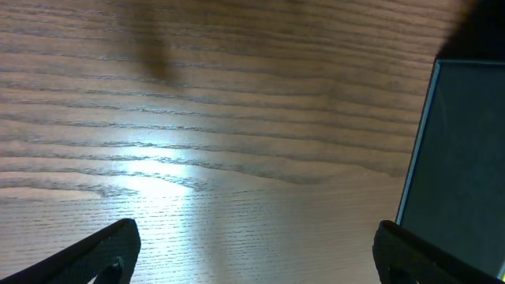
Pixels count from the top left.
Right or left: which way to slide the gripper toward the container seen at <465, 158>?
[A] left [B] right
[B]
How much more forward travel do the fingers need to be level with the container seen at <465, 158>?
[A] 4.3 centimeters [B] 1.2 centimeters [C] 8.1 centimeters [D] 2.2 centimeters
[C]
